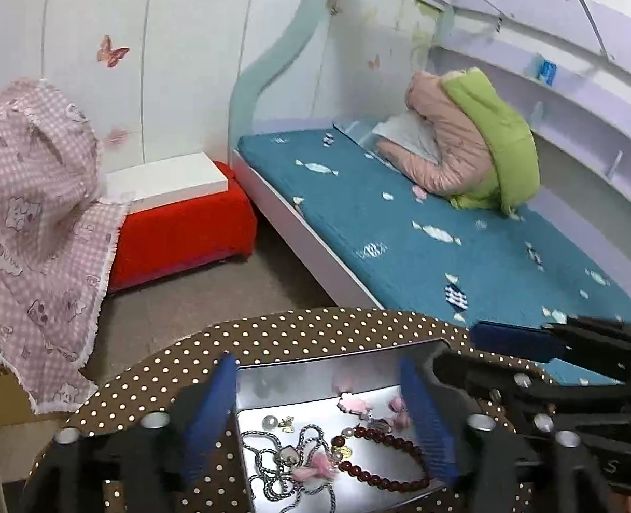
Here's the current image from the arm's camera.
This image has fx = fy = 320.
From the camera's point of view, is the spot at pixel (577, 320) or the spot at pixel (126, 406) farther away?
spot at pixel (126, 406)
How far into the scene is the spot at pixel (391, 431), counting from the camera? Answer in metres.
0.21
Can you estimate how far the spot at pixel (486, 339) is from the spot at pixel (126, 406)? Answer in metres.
0.25
